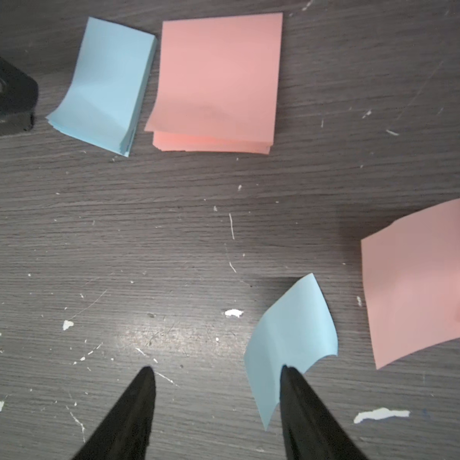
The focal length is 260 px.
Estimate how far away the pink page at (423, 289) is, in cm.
14.5
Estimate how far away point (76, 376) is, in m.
0.21
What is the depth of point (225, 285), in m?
0.18
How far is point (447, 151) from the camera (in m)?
0.15
